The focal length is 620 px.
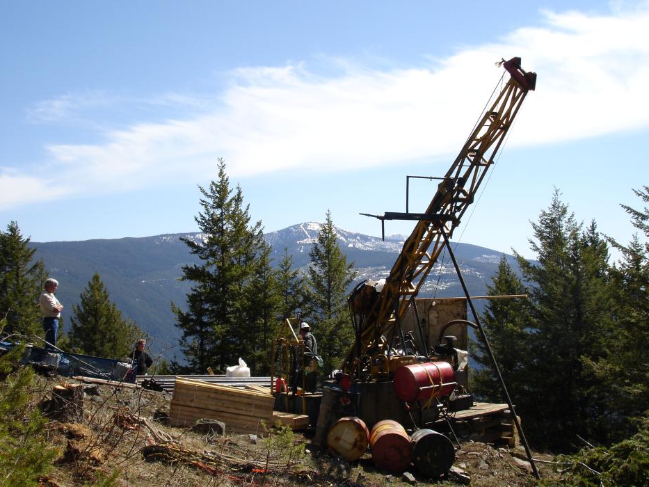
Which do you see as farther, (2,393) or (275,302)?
(275,302)

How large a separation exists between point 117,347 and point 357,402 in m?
31.9

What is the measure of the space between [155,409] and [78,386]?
364 cm

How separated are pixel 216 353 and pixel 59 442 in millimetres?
20913

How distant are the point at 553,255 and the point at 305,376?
17.8m

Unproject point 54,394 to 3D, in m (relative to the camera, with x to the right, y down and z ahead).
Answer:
(-3.73, 2.09, 8.60)

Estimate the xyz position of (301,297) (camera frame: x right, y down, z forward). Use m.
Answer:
(-1.31, 3.07, 35.47)

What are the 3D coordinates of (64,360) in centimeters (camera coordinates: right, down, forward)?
(-537, 240, 1284)

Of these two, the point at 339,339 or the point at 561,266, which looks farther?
the point at 339,339

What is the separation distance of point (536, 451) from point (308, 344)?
8.98 metres

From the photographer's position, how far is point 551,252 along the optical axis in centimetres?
2883

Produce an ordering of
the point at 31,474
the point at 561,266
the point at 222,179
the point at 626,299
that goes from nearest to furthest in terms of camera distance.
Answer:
1. the point at 31,474
2. the point at 626,299
3. the point at 561,266
4. the point at 222,179

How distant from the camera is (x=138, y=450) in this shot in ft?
28.6

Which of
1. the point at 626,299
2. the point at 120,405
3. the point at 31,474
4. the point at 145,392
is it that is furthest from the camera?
the point at 626,299

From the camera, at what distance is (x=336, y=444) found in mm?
10703

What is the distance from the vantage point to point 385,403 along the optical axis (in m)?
12.4

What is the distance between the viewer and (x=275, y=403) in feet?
43.3

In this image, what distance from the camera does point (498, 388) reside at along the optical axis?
2936cm

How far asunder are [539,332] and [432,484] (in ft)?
58.5

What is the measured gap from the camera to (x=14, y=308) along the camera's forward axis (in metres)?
32.4

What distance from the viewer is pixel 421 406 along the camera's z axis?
12.5 meters

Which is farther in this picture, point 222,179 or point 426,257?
point 222,179

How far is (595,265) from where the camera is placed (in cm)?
2707
